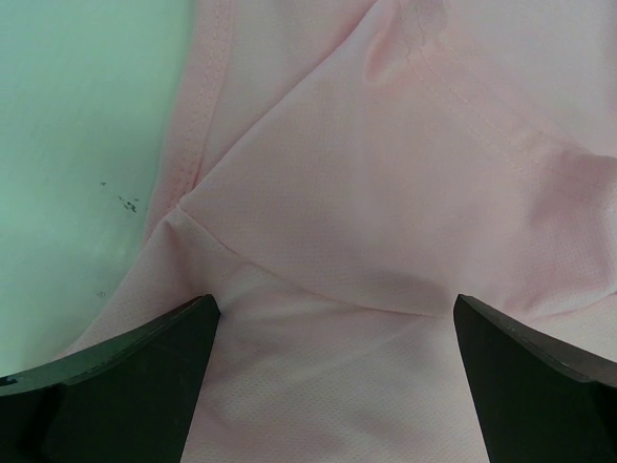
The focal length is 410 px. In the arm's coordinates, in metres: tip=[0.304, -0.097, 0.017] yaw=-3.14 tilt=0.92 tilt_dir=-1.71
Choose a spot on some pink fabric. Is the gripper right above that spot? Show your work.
Pink fabric: pixel (362, 175)
Going straight down, the gripper lands at: (332, 303)
Gap right in the image ≈ 0.012 m
Gap up in the image ≈ 0.048 m
Image right, in the arm's axes = (cos(yaw), sin(yaw)) = (cos(-3.14), sin(-3.14)) = (-1.000, -0.002)
Image up, in the arm's axes = (-sin(yaw), cos(yaw)) = (0.002, -1.000)
Move = gap right * image right + gap up * image up = 0.012 * (-1.000, -0.002) + 0.048 * (0.002, -1.000) = (-0.012, -0.048) m
Target = tip + move = (0.304, -0.097) + (-0.012, -0.048) = (0.292, -0.145) m
Length of the move = sqrt((-0.012)^2 + (-0.048)^2) = 0.049 m
Lined up (within 0.02 m)? 0.049 >= 0.02, so no
